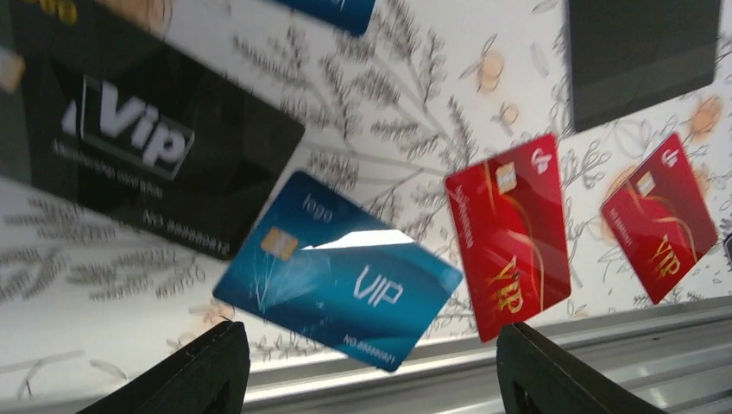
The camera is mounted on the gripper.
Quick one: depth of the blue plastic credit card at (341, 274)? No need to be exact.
About 140 millimeters.

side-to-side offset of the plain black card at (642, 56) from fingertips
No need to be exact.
Right by 114 millimeters.

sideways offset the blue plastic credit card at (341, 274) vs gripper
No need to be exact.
Left by 12 millimeters.

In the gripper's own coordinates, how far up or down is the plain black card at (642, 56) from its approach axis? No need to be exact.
Up by 63 millimeters.

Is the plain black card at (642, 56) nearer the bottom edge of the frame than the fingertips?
No.

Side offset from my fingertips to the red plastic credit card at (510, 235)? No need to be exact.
Right by 59 millimeters.

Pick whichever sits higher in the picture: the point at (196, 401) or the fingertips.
The fingertips.

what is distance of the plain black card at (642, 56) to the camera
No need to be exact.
About 157 millimeters.

